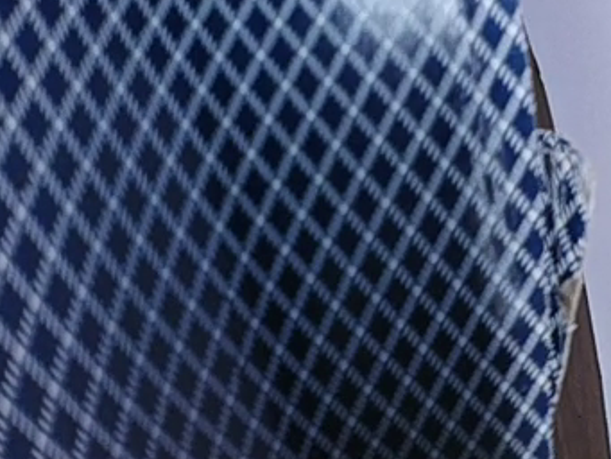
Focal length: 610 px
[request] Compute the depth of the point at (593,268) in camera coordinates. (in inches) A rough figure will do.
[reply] Around 20 inches.
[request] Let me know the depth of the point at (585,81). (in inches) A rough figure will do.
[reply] Around 19 inches.
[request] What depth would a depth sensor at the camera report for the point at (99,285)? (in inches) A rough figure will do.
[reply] Around 2 inches.
